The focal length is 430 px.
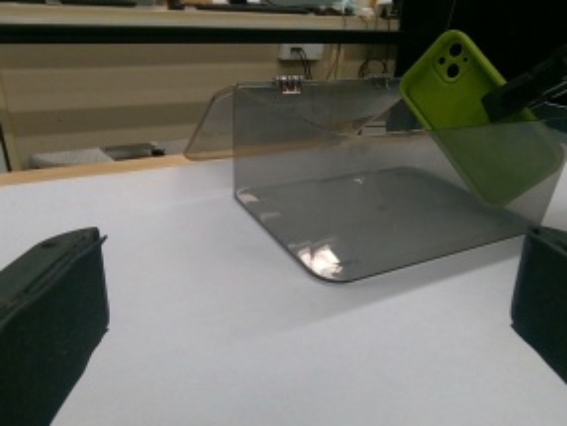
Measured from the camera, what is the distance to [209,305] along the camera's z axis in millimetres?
250

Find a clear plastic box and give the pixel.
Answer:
[359, 188]

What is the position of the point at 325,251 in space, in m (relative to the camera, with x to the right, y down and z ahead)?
(0.026, 0.024, 0.272)

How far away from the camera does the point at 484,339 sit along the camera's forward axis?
24.0 cm

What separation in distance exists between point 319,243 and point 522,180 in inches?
6.57

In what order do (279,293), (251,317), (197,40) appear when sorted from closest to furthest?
(251,317), (279,293), (197,40)

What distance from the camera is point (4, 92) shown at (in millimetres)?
1190

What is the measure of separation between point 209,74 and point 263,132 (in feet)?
4.101

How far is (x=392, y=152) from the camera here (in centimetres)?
25.1

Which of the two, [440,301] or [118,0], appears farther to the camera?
[118,0]

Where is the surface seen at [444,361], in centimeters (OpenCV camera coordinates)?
(8.2, 7.6, 22.4)

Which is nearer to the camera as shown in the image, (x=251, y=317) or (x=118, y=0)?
(x=251, y=317)

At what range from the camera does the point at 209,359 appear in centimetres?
21.3

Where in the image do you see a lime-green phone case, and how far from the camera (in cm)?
(478, 114), 38.4 cm

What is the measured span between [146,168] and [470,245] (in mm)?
335

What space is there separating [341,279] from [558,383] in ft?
0.403

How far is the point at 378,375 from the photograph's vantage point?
21.2cm

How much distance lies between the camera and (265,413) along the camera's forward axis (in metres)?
0.187

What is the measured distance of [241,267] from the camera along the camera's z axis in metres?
0.288
